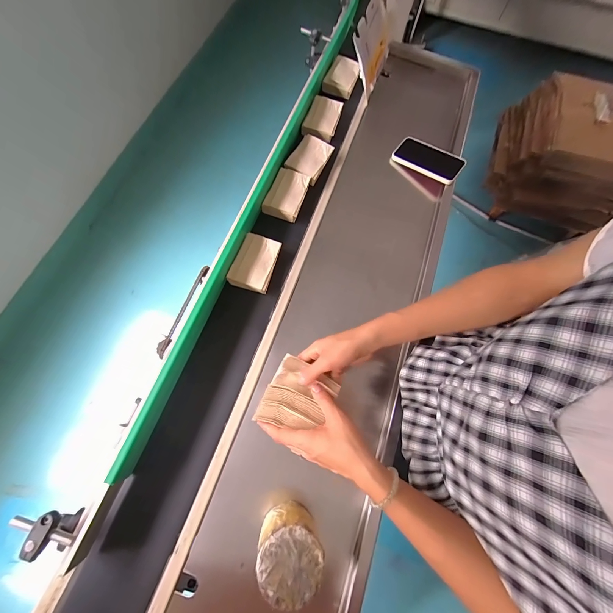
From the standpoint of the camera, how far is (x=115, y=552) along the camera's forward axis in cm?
41.6

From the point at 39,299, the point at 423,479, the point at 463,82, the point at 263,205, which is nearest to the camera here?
the point at 423,479

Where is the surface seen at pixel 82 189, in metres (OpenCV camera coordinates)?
(-0.967, -0.506, 1.248)

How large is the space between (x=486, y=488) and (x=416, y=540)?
0.461ft

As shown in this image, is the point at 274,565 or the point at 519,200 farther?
the point at 519,200

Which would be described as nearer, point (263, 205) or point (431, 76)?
point (263, 205)

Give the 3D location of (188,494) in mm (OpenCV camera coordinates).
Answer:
(-194, 309, 475)

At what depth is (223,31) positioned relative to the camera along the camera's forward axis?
103.4 centimetres

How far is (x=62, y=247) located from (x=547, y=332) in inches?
70.52

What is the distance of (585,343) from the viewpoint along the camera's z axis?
20.3 cm

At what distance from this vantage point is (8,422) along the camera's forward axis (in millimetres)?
1396

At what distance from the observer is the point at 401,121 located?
1075 mm

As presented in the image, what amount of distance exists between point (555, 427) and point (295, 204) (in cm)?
53.5

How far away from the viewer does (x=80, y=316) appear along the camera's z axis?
1.505 meters

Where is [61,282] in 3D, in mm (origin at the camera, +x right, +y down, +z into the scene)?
(-1188, -117, 1404)

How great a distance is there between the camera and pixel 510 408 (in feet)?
0.771

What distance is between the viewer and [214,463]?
1.504ft

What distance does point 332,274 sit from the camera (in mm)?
996

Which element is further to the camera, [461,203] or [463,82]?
[461,203]

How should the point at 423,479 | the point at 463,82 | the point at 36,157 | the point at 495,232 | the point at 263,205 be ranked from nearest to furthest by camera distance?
1. the point at 423,479
2. the point at 263,205
3. the point at 463,82
4. the point at 36,157
5. the point at 495,232

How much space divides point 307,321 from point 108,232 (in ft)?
3.855

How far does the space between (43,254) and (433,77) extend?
67.22 inches

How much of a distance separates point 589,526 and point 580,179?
1.808m
